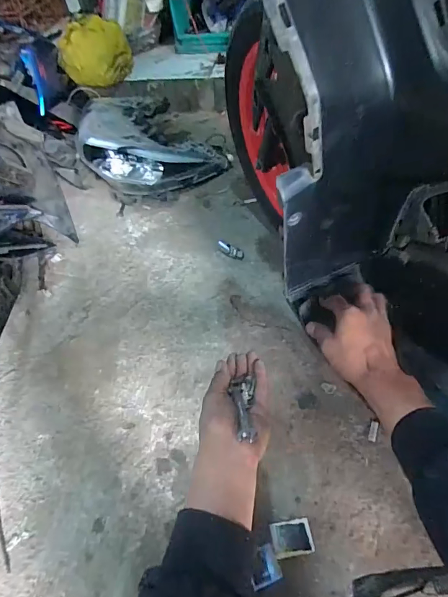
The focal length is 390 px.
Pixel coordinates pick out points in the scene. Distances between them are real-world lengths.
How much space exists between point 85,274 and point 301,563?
29.86 inches

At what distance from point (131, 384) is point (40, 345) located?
239mm

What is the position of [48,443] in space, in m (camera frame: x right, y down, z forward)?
(-0.322, 0.265, 0.713)

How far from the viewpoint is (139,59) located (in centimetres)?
149.0

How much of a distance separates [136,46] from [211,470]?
1.63m

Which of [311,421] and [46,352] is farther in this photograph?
[46,352]

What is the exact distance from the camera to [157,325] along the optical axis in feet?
2.78

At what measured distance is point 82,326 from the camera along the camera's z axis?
2.809 ft

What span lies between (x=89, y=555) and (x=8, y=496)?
18.2 cm

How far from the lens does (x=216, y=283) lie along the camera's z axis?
907 millimetres

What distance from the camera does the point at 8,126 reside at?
0.78m

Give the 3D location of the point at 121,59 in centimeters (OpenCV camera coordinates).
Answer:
(-35.1, -82.0, 134.0)

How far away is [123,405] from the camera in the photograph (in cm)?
74.8

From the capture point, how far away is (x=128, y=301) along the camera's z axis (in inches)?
35.39

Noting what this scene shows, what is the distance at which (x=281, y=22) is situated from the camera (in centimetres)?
24.2

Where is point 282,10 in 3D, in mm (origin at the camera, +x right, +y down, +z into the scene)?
(36, -178, 240)

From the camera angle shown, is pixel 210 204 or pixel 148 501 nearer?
pixel 148 501

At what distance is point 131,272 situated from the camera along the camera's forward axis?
95.3cm

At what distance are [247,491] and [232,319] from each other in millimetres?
518

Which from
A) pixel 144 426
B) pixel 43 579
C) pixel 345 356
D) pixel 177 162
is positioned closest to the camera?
pixel 345 356

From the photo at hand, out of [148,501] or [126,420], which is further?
[126,420]

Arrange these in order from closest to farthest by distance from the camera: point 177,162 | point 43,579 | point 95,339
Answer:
point 43,579 → point 95,339 → point 177,162

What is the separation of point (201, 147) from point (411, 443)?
0.99m
